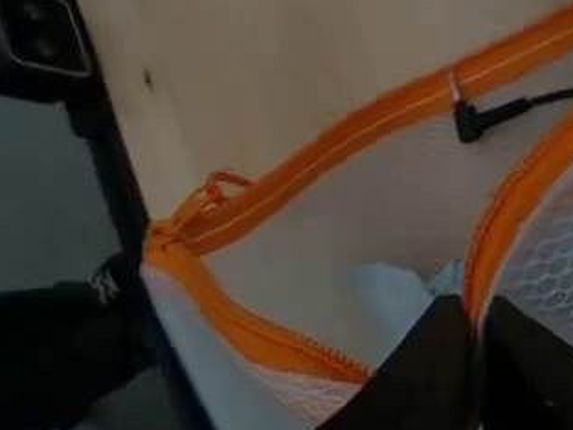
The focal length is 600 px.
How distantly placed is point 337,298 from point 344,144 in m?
0.069

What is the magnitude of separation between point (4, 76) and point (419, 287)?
200 mm

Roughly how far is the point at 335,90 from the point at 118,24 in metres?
0.121

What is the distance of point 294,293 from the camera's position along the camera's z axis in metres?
0.279

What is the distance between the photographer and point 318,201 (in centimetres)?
27.2

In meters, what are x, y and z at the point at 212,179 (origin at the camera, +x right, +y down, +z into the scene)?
(-0.033, -0.017, 0.291)

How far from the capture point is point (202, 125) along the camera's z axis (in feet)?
0.982

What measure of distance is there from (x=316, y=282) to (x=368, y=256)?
0.091 feet

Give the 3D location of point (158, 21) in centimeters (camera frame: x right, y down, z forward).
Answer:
(-6.0, -9.5, 30.7)

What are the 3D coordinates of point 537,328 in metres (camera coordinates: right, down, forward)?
(0.036, 0.017, 0.082)

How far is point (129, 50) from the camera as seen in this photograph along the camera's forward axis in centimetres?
31.5

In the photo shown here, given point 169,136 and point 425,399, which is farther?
point 169,136

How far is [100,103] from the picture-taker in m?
0.323

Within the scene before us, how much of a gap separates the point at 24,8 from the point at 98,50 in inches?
1.48

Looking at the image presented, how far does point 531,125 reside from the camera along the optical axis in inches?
9.03

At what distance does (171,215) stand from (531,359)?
24.7 centimetres

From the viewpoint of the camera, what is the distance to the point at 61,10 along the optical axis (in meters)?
0.313

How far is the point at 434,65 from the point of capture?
24.9 cm

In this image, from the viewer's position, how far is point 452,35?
24.5 centimetres

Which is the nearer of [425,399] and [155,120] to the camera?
[425,399]

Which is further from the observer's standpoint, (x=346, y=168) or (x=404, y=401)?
(x=346, y=168)
